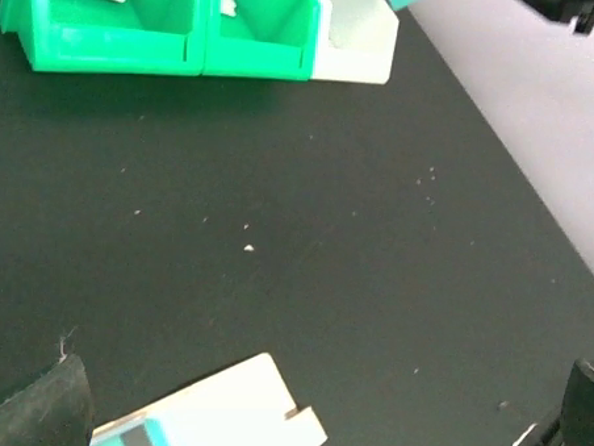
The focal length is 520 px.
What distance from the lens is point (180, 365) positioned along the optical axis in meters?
0.295

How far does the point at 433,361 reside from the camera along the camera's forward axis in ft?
1.336

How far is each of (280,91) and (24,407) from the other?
1.430 ft

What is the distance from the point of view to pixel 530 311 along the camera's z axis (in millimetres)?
525

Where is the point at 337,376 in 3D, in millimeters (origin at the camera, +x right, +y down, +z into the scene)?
(27, 104, 349)

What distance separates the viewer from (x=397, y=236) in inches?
18.41

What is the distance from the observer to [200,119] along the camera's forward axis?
1.336 feet

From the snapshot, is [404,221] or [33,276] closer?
[33,276]

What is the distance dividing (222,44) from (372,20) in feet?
0.707

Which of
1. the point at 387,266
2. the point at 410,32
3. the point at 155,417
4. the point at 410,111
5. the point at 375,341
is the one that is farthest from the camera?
the point at 410,32

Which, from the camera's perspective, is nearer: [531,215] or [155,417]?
[155,417]

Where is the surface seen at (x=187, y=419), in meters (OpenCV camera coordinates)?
(-0.058, 0.104, 0.277)

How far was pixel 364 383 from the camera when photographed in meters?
0.359

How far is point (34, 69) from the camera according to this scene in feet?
1.050

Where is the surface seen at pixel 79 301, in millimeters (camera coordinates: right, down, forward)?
(-117, 42, 283)

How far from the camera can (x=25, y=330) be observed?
26.1cm

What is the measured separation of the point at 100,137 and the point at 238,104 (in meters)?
0.133

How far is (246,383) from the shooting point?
30.7 centimetres

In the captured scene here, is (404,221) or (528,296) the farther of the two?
(528,296)

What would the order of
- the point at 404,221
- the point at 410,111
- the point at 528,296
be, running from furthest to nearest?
1. the point at 410,111
2. the point at 528,296
3. the point at 404,221

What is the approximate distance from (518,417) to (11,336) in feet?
1.262

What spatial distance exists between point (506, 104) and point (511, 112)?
0.049ft

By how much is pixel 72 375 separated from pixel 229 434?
21.2 cm
